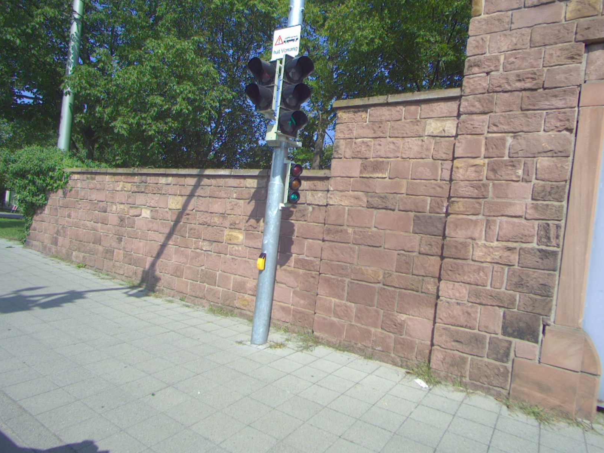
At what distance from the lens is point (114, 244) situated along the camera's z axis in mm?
7515

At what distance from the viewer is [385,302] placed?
416cm

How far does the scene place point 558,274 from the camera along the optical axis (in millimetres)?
3258

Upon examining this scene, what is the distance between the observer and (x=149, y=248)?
6.84 m

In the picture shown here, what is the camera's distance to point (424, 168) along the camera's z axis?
405 centimetres

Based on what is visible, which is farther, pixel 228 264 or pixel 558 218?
pixel 228 264

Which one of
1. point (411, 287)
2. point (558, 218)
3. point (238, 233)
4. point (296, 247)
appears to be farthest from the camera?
point (238, 233)

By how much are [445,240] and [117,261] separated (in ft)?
20.4

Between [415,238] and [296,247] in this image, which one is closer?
[415,238]

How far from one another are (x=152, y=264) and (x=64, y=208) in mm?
3576

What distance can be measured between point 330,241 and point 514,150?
220 cm

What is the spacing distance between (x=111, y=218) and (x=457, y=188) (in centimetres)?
662

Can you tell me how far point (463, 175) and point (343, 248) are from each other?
1.59 m

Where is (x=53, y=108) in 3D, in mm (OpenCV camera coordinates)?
(-9567, -4366, 14802)

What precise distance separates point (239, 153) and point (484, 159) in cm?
1838

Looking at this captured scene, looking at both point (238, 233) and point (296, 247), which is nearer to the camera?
point (296, 247)

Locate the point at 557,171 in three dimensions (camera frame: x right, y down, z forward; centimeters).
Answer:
(232, -48, 331)

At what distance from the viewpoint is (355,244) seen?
445 cm

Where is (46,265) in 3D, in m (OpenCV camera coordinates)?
(-5.21, 0.77, 7.76)

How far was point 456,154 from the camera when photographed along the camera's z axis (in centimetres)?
386

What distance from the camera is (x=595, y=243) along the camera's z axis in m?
3.22

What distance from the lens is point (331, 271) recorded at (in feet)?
15.2

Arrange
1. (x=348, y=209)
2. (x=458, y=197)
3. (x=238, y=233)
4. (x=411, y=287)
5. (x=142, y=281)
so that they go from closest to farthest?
(x=458, y=197) < (x=411, y=287) < (x=348, y=209) < (x=238, y=233) < (x=142, y=281)
